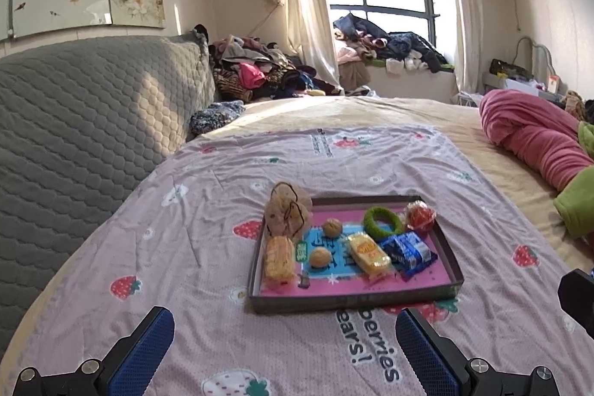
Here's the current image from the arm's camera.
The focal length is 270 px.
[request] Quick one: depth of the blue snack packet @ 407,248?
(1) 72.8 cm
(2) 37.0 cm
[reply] (2) 37.0 cm
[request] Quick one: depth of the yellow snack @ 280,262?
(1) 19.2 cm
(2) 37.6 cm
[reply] (2) 37.6 cm
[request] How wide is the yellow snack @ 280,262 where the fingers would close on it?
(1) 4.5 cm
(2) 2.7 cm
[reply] (1) 4.5 cm
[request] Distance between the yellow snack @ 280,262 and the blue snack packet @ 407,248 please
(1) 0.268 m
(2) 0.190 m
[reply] (2) 0.190 m
